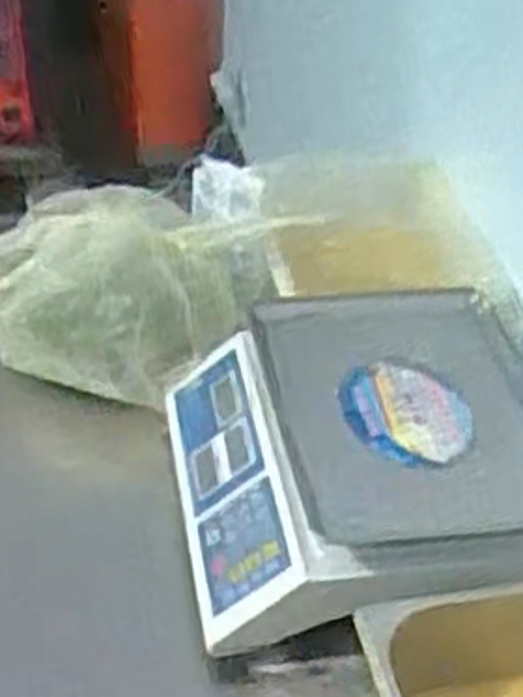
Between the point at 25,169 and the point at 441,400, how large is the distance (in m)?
2.055

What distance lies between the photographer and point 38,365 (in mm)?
1180

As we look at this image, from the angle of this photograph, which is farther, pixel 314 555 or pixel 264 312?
pixel 264 312

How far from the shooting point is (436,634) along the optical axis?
0.846 metres

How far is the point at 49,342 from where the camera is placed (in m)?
1.145

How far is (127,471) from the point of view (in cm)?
115.4

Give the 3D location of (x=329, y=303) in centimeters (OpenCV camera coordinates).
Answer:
(6.5, -4.1, 113.2)

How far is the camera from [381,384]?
1031 mm

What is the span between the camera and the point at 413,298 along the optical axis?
1138mm

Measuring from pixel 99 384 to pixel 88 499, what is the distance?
0.113m

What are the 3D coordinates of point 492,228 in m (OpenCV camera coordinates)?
(0.239, -0.123, 1.231)

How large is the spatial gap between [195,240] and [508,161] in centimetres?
31.9

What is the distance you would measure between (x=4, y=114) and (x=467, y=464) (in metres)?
2.064

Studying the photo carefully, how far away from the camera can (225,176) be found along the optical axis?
1.247 meters

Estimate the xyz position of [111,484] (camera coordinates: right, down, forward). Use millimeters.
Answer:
(-143, 132, 1150)

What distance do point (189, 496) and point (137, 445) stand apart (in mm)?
143

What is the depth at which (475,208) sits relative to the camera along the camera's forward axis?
1.245 meters

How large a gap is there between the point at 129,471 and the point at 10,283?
229mm

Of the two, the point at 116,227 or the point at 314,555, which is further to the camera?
the point at 116,227

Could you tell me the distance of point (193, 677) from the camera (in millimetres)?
918
